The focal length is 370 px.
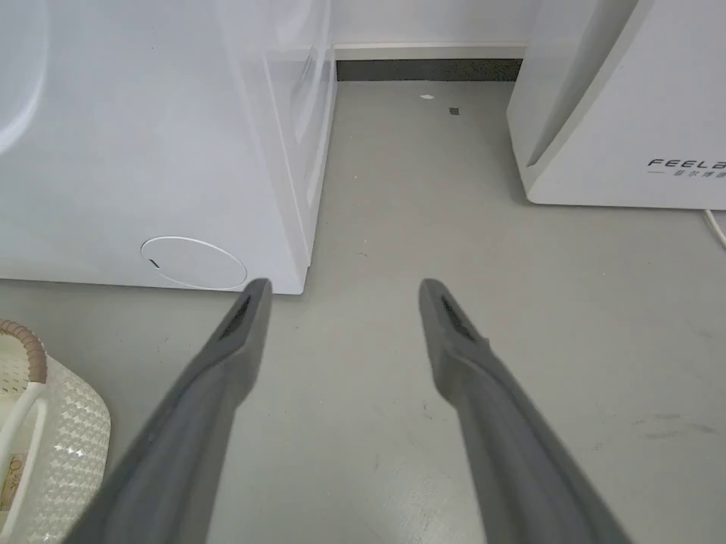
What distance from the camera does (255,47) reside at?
23.9 centimetres

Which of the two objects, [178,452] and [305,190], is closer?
[178,452]

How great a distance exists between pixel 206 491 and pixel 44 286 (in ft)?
1.986

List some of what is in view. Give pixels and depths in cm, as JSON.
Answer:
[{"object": "white FEELBIRD appliance", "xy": [672, 113], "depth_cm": 40.2}, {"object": "white washing machine", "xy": [82, 150], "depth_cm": 26.6}]

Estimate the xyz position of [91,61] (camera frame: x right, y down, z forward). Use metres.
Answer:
(-0.162, -0.126, 0.206)

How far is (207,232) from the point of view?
1.150 feet

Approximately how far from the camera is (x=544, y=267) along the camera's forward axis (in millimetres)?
508

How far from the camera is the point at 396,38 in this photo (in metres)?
0.695

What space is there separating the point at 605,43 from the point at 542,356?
1.103ft

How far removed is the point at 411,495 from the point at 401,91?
0.694 metres

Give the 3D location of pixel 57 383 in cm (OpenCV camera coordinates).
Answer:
(-25.1, 9.2, 28.5)

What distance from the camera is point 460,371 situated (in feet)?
0.278

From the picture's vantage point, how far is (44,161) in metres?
0.276

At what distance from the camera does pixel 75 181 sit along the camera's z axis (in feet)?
0.971

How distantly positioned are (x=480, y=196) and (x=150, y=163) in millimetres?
460

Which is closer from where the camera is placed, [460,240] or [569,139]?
[569,139]

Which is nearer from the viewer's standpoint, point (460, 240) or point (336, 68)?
point (460, 240)

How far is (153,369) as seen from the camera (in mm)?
429
